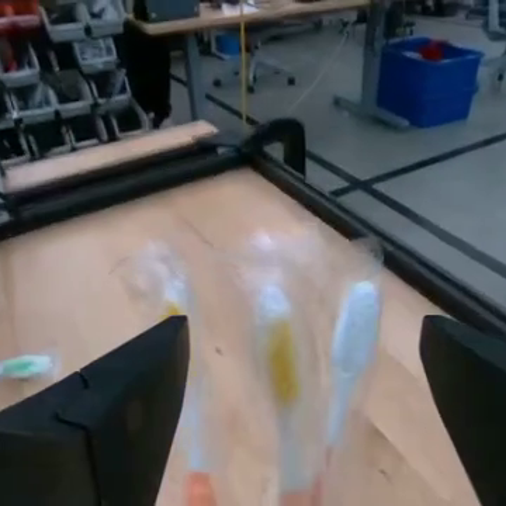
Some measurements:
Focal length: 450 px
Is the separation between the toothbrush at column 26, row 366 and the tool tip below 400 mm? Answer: Yep.
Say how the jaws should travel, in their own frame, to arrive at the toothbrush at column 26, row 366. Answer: 176 mm to the left, 128 mm down, 171 mm forward.
